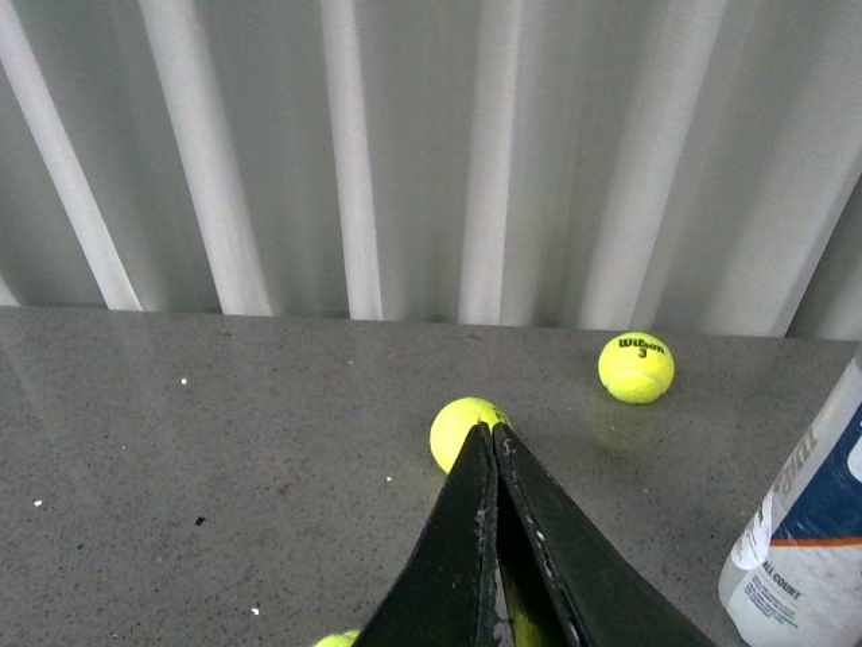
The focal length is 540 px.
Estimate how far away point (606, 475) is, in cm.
45.2
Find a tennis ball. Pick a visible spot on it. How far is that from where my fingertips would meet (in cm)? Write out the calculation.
Where the fingertips would meet: pixel (477, 445), depth: about 10.2 cm
Tennis ball: pixel (636, 363), depth: about 49.4 cm
Forward = object depth - fingertip depth = 49.4 - 10.2 = 39.2 cm
Right of the fingertips: about 18.1 cm
Down from the fingertips: about 0.8 cm
Straight-line distance = sqrt(forward^2 + right^2 + down^2) = sqrt(39.2^2 + 18.1^2 + 0.8^2) = 43.2 cm
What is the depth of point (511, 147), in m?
0.506
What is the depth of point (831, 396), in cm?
27.1
